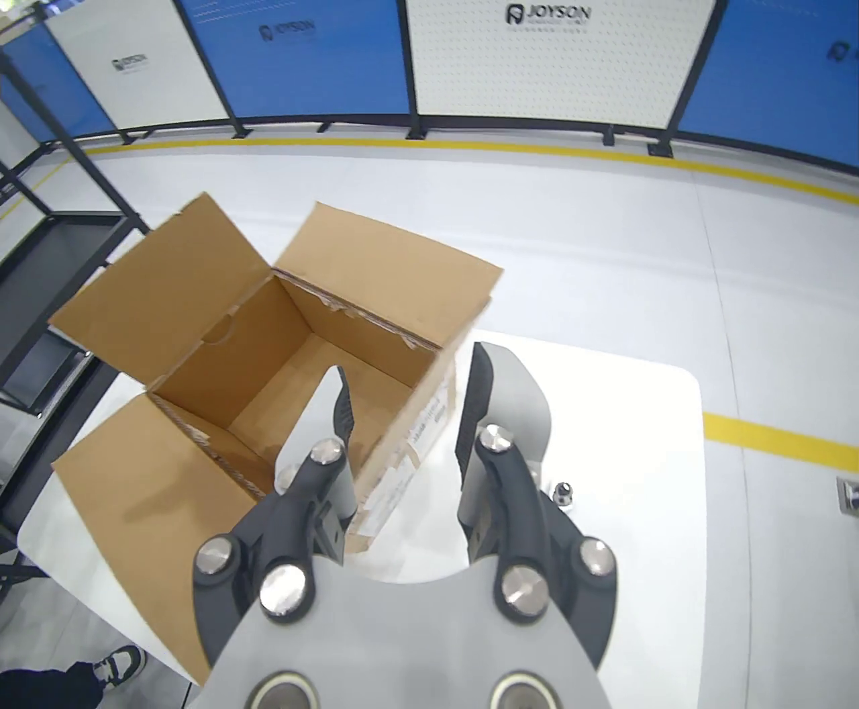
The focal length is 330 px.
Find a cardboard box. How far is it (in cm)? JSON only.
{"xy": [231, 340], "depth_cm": 45.4}
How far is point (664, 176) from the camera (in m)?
1.684
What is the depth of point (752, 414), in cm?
102.2
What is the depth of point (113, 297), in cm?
34.4
